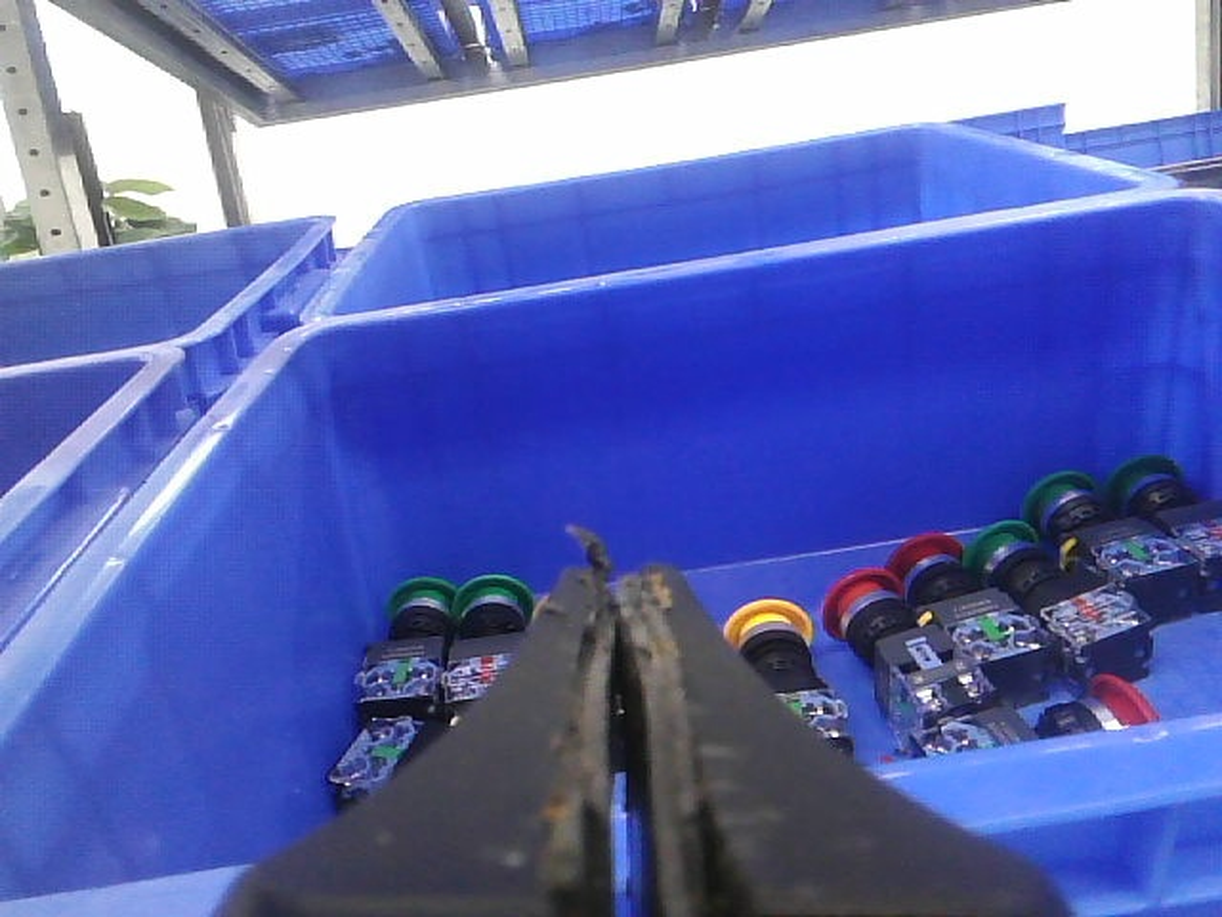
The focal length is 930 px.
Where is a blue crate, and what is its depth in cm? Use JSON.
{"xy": [881, 180], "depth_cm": 73.6}
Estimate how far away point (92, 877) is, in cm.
20.5
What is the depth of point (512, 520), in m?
0.459
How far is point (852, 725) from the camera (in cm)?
37.3
